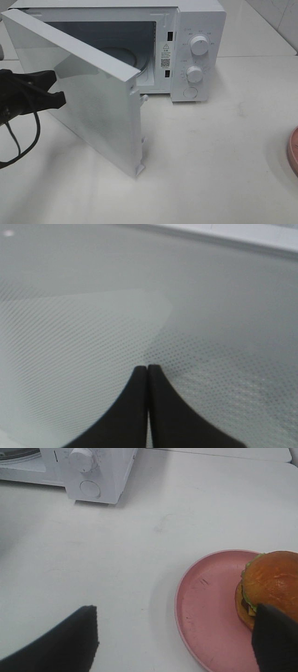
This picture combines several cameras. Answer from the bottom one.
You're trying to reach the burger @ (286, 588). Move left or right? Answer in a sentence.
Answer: Horizontally, the burger @ (286, 588) is offset from the gripper to the right.
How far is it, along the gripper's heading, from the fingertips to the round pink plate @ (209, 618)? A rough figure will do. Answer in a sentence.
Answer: The remaining forward travel before the fingers are even with the round pink plate @ (209, 618) is 9 inches.
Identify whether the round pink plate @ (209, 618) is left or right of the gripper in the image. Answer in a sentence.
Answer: The lateral correction needed for the round pink plate @ (209, 618) is to the right.
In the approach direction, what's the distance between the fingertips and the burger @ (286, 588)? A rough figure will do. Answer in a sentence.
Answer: The forward distance from the fingertips along the approach axis to the burger @ (286, 588) is 7 inches.
